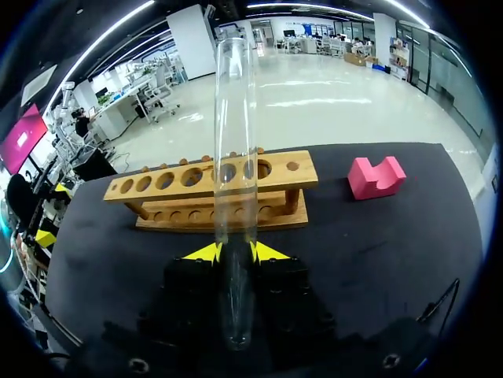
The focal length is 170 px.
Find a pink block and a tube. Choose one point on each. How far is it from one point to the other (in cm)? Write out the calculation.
Pink block: at (381, 180), depth ≈ 16.5 cm
Tube: at (234, 175), depth ≈ 8.4 cm
Offset across the image ≈ 19.2 cm
Depth offset = 16.5 − 8.4 = 8.1 cm
Total distance = √(offset across the image² + depth offset²) = √(19.2² + 8.1²) = 20.8 cm
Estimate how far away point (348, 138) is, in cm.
143.2
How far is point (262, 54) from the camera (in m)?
4.169
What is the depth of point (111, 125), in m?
2.417
